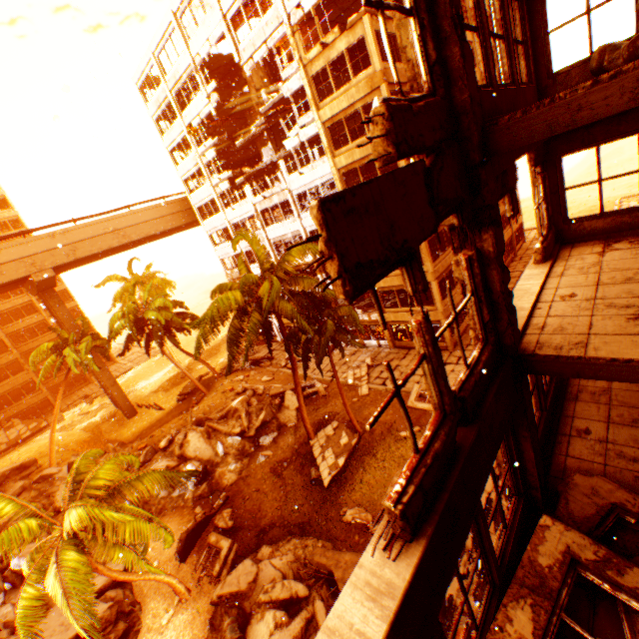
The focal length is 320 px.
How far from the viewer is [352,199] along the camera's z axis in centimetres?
226

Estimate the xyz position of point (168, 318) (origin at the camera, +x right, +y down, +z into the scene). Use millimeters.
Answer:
(-14469, -143, 30562)

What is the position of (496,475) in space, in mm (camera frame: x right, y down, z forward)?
(7207, 6354, 12992)

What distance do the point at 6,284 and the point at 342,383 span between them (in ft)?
100

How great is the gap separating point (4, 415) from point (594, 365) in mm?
55858

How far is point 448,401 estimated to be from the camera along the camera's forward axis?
333cm

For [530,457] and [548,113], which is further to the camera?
[530,457]

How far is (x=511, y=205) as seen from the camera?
5.29 metres

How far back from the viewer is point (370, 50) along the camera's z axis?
57.3 feet

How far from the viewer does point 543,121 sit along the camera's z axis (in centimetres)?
324

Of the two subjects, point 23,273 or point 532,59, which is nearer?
point 532,59

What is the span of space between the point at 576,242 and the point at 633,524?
5.60 metres

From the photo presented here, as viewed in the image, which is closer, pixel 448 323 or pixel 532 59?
pixel 448 323

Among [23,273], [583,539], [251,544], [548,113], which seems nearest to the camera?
[548,113]

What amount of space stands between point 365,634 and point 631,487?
5642mm

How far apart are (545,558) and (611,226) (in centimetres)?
670

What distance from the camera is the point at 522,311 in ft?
17.8

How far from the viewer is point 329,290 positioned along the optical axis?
52.2 feet

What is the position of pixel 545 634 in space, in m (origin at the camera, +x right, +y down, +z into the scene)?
(2.70, 3.76, 3.81)

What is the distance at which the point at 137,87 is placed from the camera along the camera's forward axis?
3170cm

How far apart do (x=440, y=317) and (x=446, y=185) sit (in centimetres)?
2069

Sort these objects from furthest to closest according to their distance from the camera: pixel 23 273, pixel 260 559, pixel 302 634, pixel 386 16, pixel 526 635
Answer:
pixel 23 273
pixel 386 16
pixel 260 559
pixel 302 634
pixel 526 635

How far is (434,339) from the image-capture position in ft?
10.3
